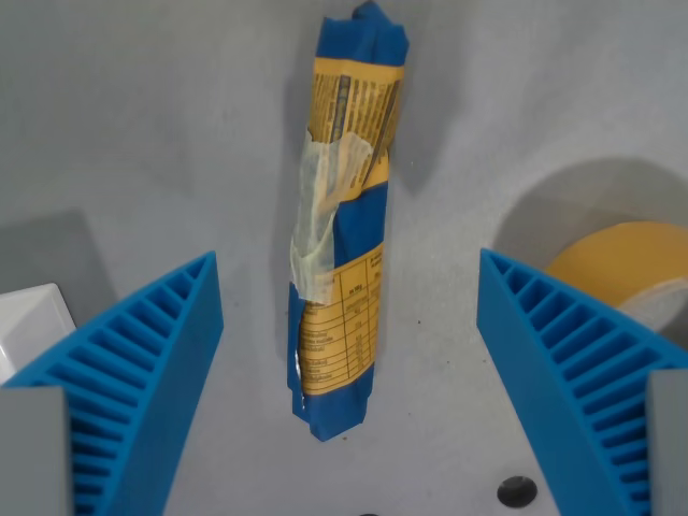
[request] How much distance separates the camera from the blue bag at (342, 227) (inches)?
[reply] 8.7
[request] What's the camera's distance to the white socket box at (27, 323) (inches)?
[reply] 9.3
[request] How much distance separates the camera from the spot at (445, 119) (inches)?
[reply] 9.2
[request] So how far away from us is the spot at (228, 278) in this picture (inches)?
[reply] 10.2
[request] Determine the distance from the blue bag at (342, 227) to the spot at (120, 317). Use inches.
[reply] 4.5
